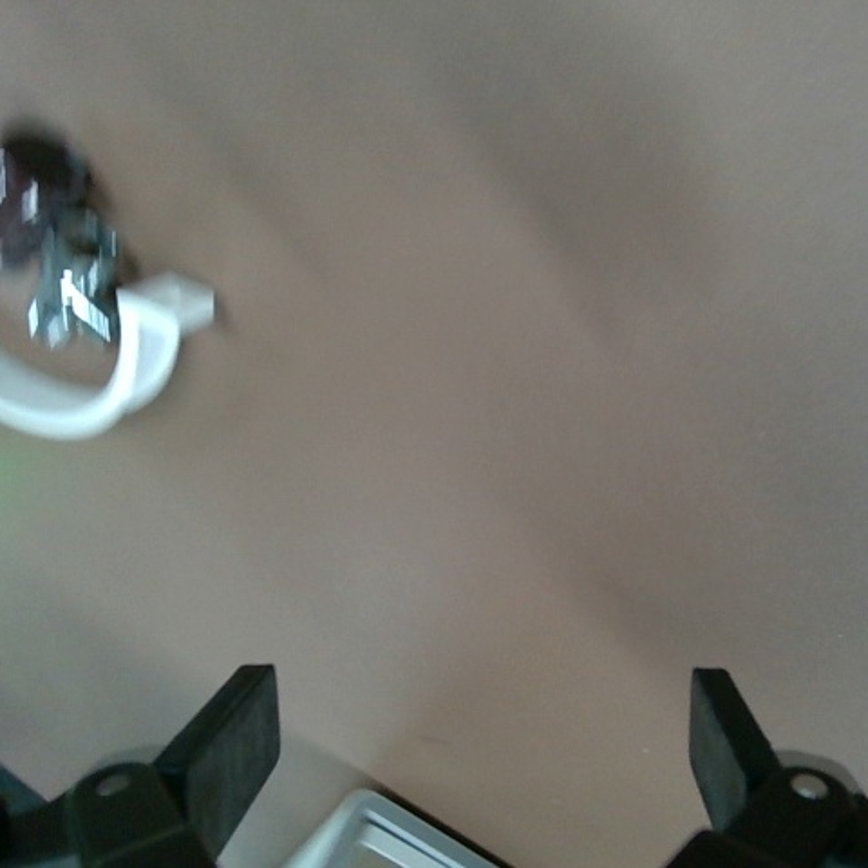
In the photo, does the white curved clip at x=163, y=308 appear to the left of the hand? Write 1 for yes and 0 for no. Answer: 1
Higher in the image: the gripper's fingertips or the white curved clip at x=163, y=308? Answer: The white curved clip at x=163, y=308 is higher in the image.
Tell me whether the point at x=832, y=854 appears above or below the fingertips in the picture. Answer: In the picture, the point at x=832, y=854 is below the fingertips.
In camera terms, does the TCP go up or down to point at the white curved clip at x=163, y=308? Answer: From the wrist cam's viewpoint, getting the tool on the white curved clip at x=163, y=308 means going up.
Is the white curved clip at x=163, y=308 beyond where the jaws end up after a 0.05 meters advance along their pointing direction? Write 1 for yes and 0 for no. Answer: 1
